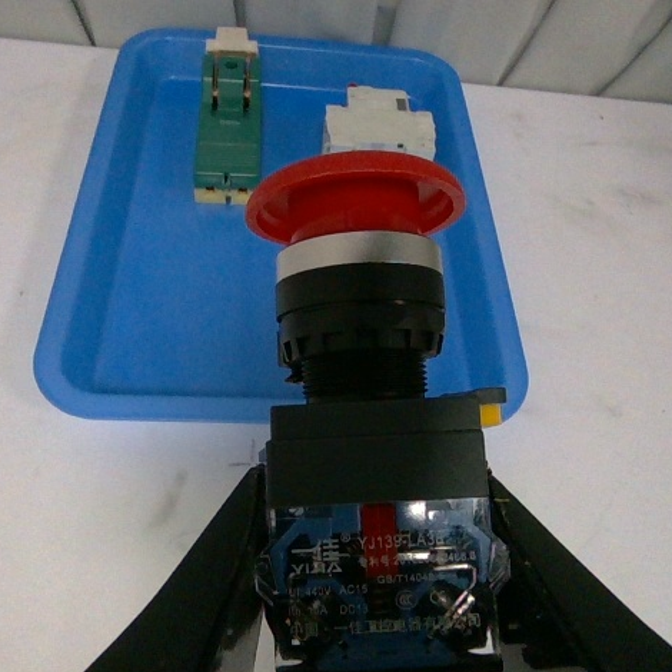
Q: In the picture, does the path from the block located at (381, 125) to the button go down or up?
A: down
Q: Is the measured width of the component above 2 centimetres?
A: yes
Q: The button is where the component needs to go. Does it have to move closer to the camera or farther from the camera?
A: closer
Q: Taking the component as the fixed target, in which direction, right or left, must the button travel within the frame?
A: left
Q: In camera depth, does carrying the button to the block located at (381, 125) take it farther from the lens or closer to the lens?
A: farther
